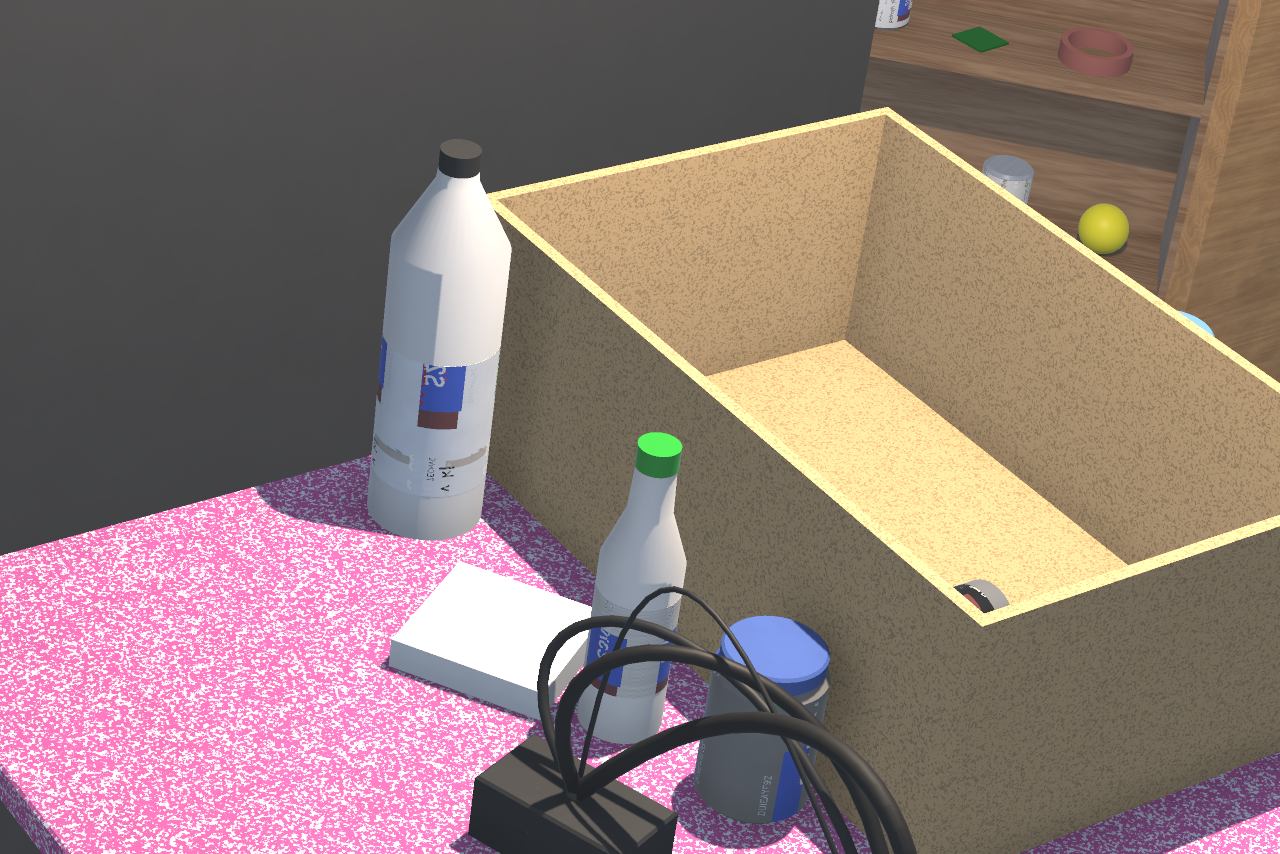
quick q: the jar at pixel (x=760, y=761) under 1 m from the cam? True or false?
false
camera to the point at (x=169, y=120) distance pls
2.56 m
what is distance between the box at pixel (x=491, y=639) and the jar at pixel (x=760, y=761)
0.24 m
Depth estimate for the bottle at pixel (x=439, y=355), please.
2.28 m
